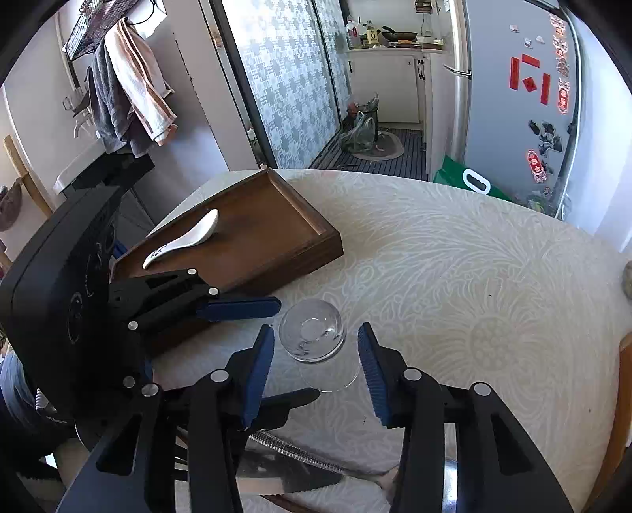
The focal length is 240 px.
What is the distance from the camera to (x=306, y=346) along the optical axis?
0.113 meters

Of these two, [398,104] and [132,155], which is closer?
[132,155]

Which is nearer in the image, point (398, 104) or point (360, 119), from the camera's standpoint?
point (360, 119)

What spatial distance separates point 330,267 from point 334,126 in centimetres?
157.5

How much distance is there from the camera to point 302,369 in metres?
0.167

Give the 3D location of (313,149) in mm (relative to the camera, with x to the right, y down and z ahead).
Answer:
(-7, -657, 1254)

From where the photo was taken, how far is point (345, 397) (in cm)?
14.7

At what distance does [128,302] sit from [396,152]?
1.704m

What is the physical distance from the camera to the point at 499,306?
0.158m

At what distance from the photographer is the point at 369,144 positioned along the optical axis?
1.500 metres

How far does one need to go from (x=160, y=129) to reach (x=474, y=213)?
66.4cm

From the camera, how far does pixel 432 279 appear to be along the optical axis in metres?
0.190

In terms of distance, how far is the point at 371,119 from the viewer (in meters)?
1.380

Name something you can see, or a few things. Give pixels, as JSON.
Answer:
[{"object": "flat metal blade", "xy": [276, 481]}]

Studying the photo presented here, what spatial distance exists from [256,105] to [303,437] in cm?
97.2

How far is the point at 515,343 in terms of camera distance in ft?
0.441

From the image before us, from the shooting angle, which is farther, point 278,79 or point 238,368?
point 278,79

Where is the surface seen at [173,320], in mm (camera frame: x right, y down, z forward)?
(-85, 32, 126)
